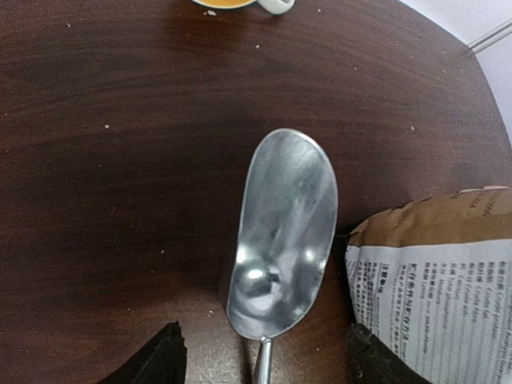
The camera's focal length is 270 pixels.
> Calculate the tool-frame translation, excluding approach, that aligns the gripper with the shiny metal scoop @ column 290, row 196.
right 0.012 m / up 0.033 m
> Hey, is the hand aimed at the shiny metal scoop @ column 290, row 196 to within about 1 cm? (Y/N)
N
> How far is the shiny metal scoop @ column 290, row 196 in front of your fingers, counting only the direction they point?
~0.060 m
